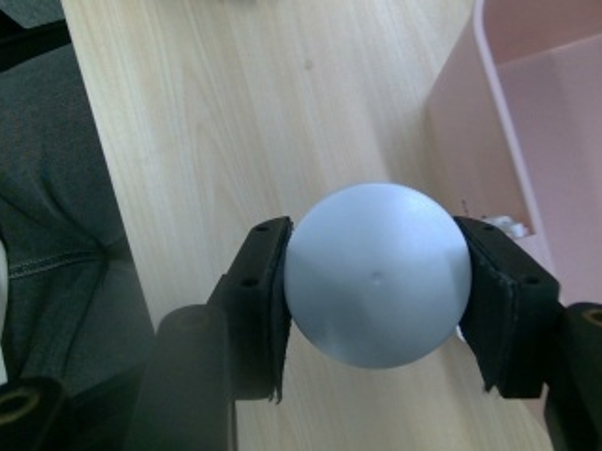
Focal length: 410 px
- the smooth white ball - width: 3.9 cm
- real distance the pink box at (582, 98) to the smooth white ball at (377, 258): 23.7 cm
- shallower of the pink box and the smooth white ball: the smooth white ball
